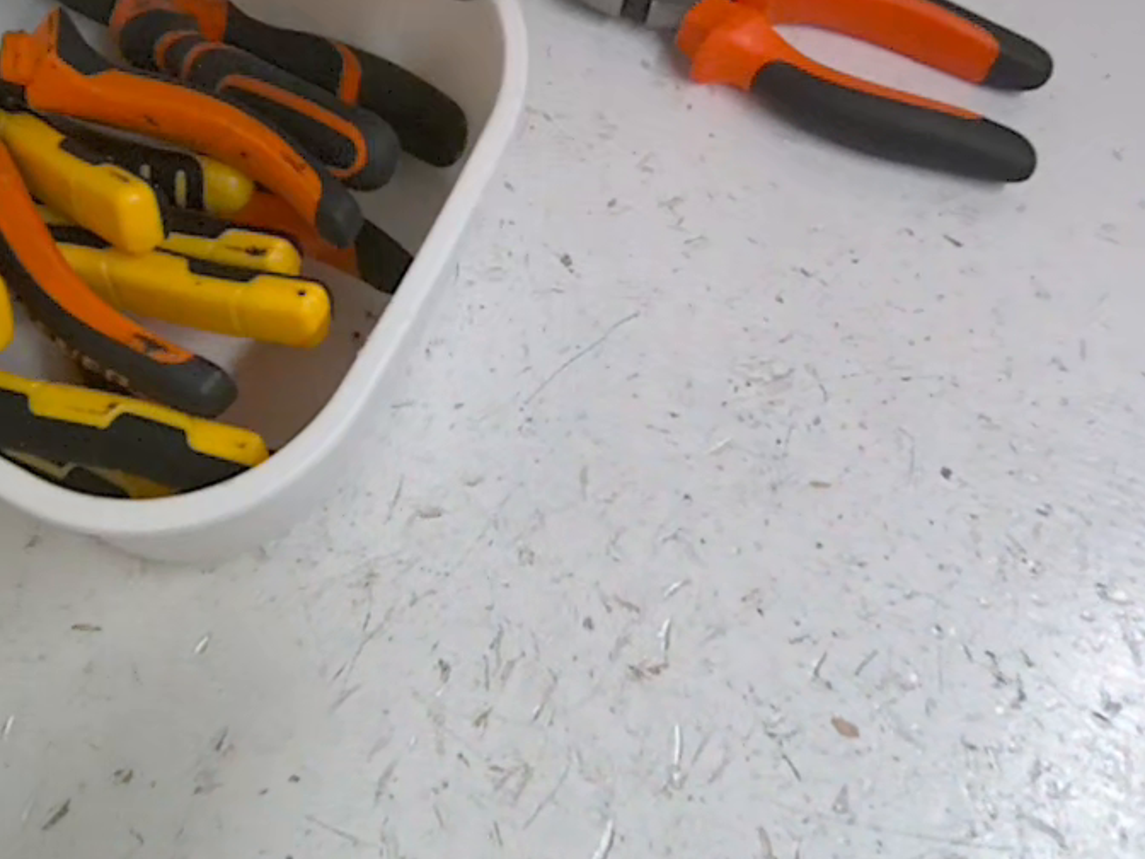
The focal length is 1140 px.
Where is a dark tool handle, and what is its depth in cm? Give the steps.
Location: (733, 45)
Edges: (684, 23), (1015, 181)
Span in the image = sqrt((1015 - 684)^2 + (181 - 23)^2) = 367 px
Real span: about 10.3 cm
Distance from the camera = focal length * real span / span in the image = 1140 * 10.3 / 367 = 32.0 cm
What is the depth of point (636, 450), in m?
0.294
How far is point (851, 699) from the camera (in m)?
0.269
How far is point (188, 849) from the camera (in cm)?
24.8
